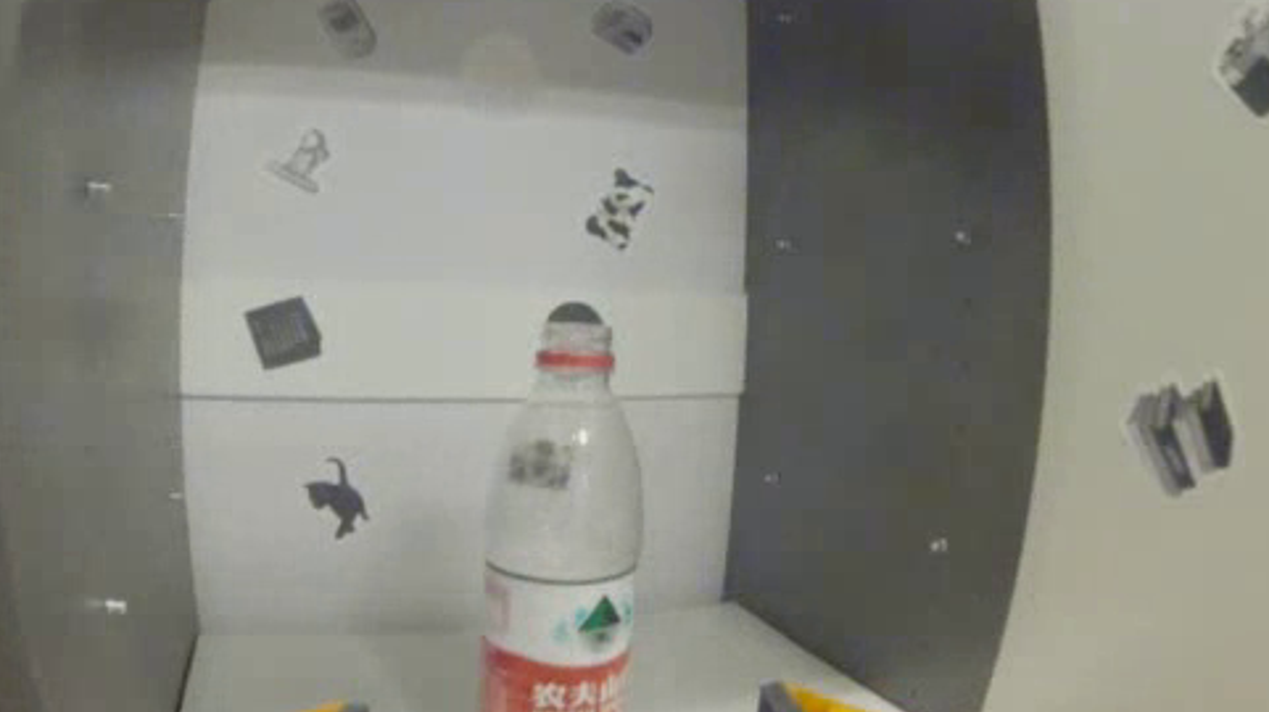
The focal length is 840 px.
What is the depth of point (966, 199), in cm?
11.8
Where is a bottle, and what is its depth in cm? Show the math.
Pixel: (563, 497)
Edge pixels: (485, 550), (635, 557)
Apparent size = √((635 - 485)² + (557 - 550)²) = 150 px
True size ≈ 1.8 cm
Depth = focal length × true size / apparent size = 840 × 1.8 / 150 = 10.1 cm
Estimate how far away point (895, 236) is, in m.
0.134
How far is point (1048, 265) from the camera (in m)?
0.102
